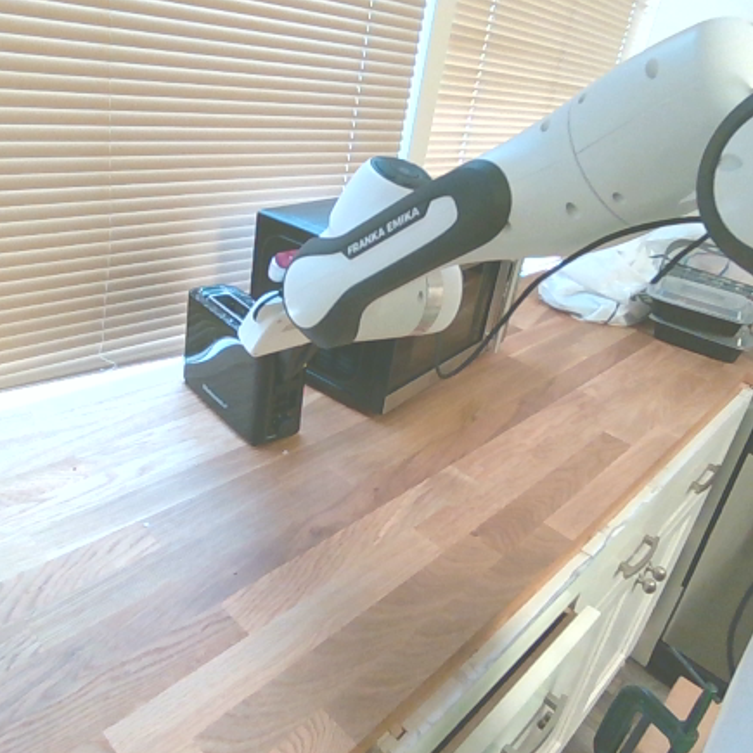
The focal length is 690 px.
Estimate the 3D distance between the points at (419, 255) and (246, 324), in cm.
30.2
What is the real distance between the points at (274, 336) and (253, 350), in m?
0.03
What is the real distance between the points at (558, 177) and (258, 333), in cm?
39.0
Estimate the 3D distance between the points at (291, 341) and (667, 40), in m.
0.50
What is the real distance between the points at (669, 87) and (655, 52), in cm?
3.1
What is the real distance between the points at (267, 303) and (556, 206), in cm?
35.1
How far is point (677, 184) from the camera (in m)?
0.42
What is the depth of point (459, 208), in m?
0.49
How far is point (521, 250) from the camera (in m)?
0.50
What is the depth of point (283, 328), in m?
0.76
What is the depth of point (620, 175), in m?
0.43
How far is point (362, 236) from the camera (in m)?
0.56
